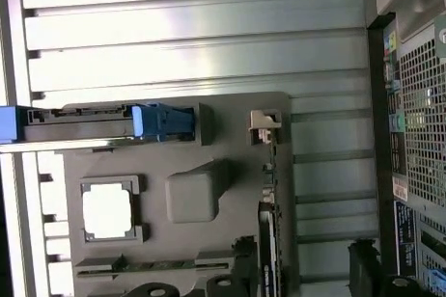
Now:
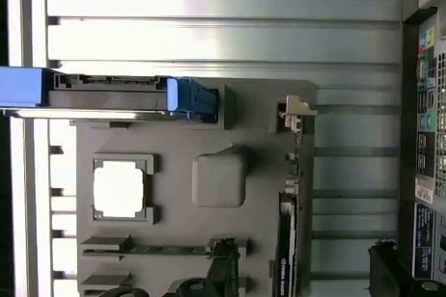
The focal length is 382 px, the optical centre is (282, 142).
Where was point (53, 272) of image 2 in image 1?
[51, 295]
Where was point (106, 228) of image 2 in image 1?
[98, 249]
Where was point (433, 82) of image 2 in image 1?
[399, 84]
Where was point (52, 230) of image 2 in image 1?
[47, 255]
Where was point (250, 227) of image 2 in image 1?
[237, 237]
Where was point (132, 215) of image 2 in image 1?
[122, 235]
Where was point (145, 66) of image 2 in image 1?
[127, 90]
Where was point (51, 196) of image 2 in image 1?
[44, 222]
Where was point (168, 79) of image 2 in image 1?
[133, 107]
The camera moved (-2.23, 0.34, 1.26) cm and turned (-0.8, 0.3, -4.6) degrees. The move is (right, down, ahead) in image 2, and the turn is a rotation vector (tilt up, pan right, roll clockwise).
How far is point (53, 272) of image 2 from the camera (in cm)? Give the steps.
Same point in image 1: (51, 295)
Lens distortion: small
Without the rotation = (51, 295) rotated by (0.8, -0.3, 4.6) degrees = (38, 270)
Shift in x = 38 - 53 = -15 px
Pixels from centre = 38 - 282 = -244 px
Depth = (focal length * move right - pixels from centre * move ahead) / shift = (382 * (-2.23) - (-244) * 1.26) / (-15) = (-851.86 - (-307.44)) / (-15) = -544.42 / (-15) = 36.3 cm
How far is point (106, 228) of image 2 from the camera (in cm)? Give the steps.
Same point in image 1: (98, 249)
Lens distortion: small
Without the rotation = (98, 249) rotated by (0.8, -0.3, 4.6) degrees = (88, 228)
Shift in x = 88 - 106 = -18 px
Pixels from centre = 88 - 282 = -194 px
Depth = (focal length * move right - pixels from centre * move ahead) / shift = (382 * (-2.23) - (-194) * 1.26) / (-18) = (-851.86 - (-244.44)) / (-18) = -607.42 / (-18) = 33.7 cm
